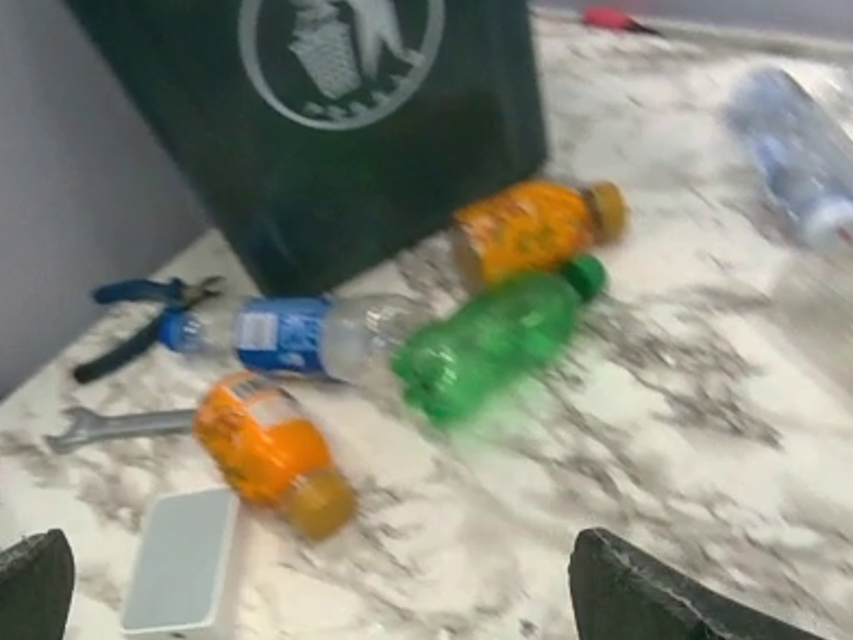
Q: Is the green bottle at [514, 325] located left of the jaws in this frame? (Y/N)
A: N
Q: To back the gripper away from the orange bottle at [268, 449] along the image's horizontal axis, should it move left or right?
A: right
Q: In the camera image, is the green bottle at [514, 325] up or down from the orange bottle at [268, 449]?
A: up
